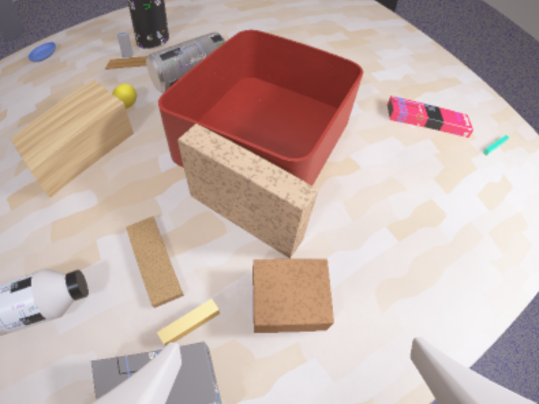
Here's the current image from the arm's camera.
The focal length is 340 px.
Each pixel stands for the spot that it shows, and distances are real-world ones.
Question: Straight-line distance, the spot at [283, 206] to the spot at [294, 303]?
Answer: roughly 3.5 inches

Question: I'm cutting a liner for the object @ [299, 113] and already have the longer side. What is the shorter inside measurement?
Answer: roughly 7.1 inches

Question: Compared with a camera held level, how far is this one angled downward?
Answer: roughly 56 deg

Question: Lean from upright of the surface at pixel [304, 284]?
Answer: roughly 90 deg

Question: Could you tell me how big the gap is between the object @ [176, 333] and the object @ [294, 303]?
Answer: roughly 1.3 inches

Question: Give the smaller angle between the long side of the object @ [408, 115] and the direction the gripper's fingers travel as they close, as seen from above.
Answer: roughly 6 deg

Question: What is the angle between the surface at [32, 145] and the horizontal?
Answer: roughly 0 deg

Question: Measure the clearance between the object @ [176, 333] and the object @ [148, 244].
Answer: roughly 0.9 inches

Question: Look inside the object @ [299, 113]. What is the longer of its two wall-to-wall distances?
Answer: roughly 8.1 inches

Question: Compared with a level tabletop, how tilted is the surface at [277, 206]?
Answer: roughly 90 deg

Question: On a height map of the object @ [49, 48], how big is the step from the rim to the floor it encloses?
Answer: roughly 0.4 inches

